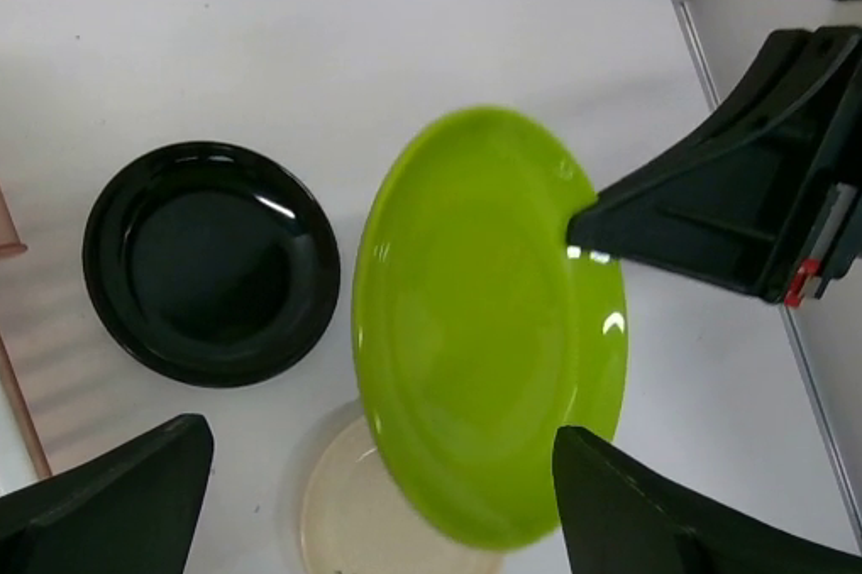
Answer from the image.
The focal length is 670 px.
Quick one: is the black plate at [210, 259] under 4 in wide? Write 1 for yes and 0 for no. 0
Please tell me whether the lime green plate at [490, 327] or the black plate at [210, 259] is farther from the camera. The black plate
